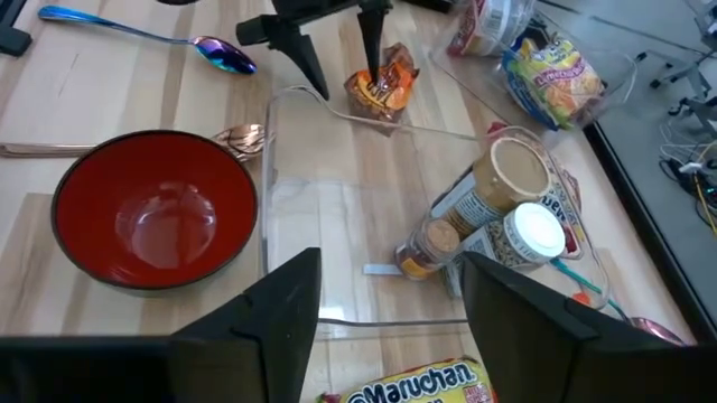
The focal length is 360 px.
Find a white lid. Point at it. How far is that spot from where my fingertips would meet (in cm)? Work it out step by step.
Where the fingertips would meet: pixel (394, 264), depth ≈ 10.9 cm
White lid: pixel (533, 222), depth ≈ 27.0 cm
Ahead = object depth − fingertip depth = 27.0 − 10.9 = 16.1 cm
Right of the fingertips ≈ 12.0 cm
Down from the fingertips ≈ -0.4 cm
Distance = √(ahead² + right² + down²) = √(16.1² + 12.0² + (-0.4)²) = 20.1 cm
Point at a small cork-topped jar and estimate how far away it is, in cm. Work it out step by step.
Location: (427, 251)
Opposite edges: (411, 233), (444, 266)
Span in the image = √((444 − 411)² + (266 − 233)²) = 47 px
True span ≈ 3.9 cm
Distance from the camera = focal length × true span ÷ span in the image = 360 × 3.9 ÷ 47 = 29.9 cm
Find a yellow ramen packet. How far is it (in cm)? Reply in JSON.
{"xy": [449, 381], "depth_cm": 26.0}
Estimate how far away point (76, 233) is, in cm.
21.2
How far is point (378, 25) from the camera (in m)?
0.34
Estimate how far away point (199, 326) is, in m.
0.06
